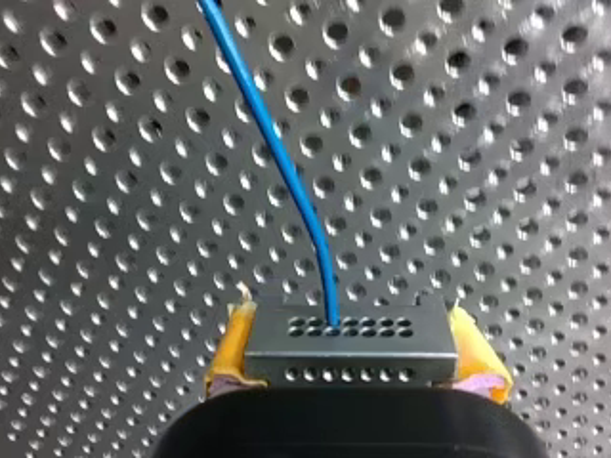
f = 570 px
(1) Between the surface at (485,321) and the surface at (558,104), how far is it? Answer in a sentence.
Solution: The actual distance between the surface at (558,104) and the surface at (485,321) is close to 11.3 centimeters.
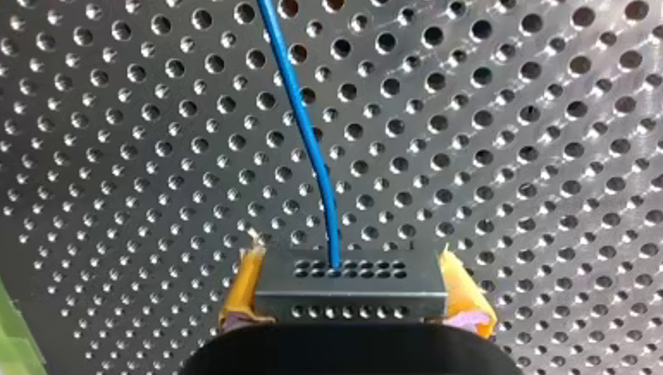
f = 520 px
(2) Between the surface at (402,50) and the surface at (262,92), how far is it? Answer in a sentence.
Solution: The actual distance between the surface at (262,92) and the surface at (402,50) is close to 6.8 centimeters.
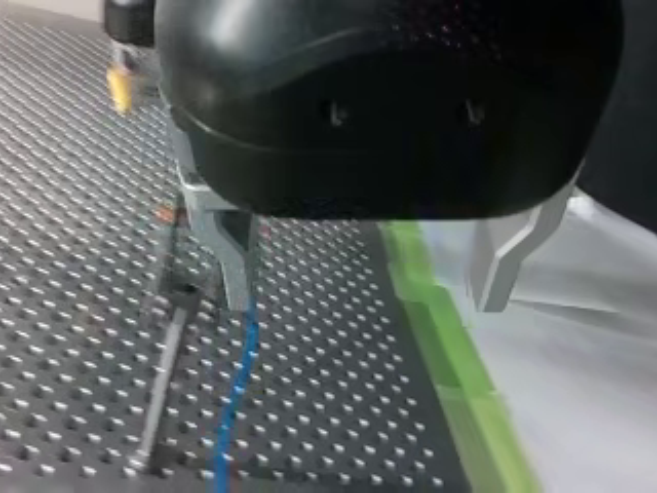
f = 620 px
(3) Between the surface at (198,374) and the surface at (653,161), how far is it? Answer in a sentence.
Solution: The actual distance between the surface at (653,161) and the surface at (198,374) is close to 66.0 centimeters.
